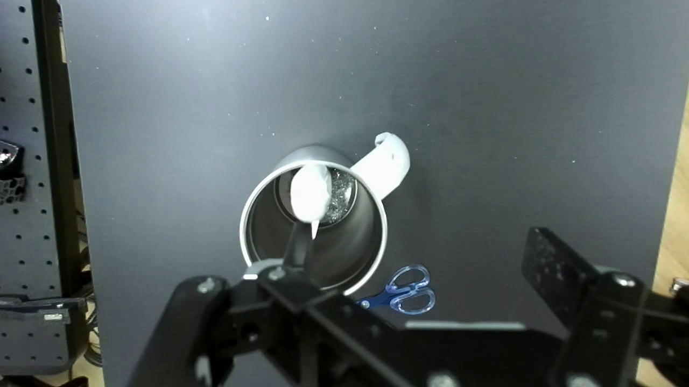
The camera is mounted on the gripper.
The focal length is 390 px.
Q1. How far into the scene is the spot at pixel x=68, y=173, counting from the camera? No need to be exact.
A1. 45 centimeters

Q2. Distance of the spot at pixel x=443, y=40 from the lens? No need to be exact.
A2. 43 centimeters

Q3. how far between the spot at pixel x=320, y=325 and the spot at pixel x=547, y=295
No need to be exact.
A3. 10 centimeters

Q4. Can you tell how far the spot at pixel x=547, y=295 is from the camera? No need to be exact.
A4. 14 centimeters

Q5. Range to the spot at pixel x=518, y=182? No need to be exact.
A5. 47 centimeters

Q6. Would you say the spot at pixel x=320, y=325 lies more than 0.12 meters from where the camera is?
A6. nope

